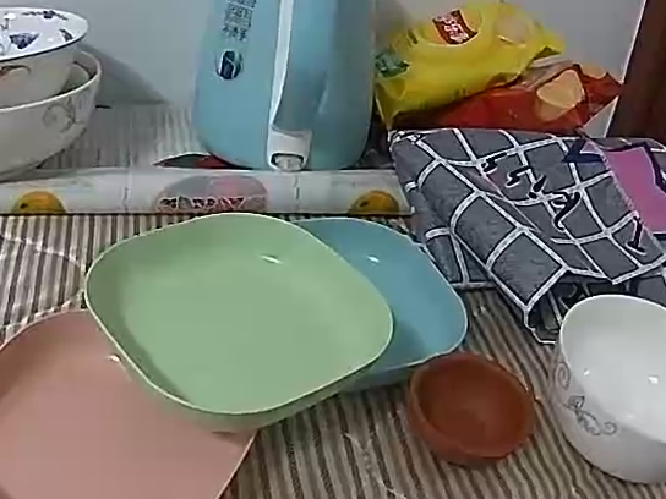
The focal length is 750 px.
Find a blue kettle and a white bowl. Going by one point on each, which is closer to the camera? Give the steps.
Blue kettle: pixel (287, 48), depth ≈ 47.9 cm
White bowl: pixel (648, 395), depth ≈ 41.4 cm
Depths: 41.4 < 47.9
Closer to the camera: white bowl
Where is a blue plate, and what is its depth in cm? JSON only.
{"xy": [430, 318], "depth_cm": 45.6}
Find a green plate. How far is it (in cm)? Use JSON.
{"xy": [239, 318], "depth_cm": 41.5}
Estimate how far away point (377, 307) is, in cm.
39.5
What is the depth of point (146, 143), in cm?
63.3
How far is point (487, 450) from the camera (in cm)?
36.8
